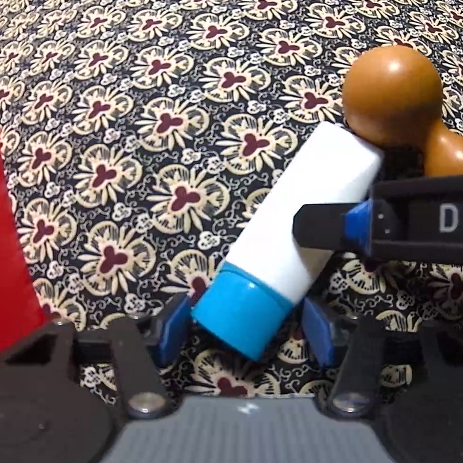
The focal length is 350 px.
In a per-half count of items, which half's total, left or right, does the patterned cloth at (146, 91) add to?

left

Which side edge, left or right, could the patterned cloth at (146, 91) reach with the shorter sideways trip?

left

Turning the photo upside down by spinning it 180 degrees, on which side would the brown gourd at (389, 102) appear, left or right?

left

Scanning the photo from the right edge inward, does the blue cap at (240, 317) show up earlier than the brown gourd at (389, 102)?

no

